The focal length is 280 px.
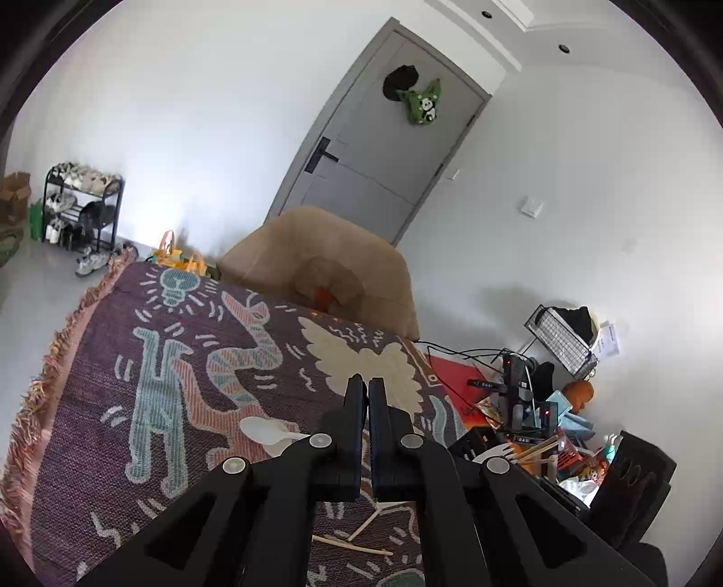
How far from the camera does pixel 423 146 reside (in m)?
1.520

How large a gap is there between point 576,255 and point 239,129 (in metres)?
1.735

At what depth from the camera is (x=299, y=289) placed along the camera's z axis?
0.724 m

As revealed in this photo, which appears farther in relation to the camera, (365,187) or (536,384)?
(365,187)

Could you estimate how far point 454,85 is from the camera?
1.268 meters

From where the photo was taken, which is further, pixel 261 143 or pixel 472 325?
pixel 261 143

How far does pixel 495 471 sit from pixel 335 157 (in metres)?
1.699

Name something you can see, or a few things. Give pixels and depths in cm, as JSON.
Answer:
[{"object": "white spoon", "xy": [267, 431], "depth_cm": 29.1}]

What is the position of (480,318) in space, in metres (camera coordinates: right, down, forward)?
(0.511, 0.017, 1.152)

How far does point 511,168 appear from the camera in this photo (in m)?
1.148

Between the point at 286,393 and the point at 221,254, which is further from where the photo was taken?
the point at 221,254

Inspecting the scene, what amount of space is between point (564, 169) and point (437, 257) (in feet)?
2.829

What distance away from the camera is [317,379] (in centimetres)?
43.6

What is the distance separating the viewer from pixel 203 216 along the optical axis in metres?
1.424

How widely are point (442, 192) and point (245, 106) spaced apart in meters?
1.306

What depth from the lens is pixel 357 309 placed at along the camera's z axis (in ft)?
2.532

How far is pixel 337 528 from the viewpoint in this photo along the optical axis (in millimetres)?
243

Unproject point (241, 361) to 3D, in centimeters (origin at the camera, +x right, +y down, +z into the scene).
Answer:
(-17.8, 6.9, 37.4)
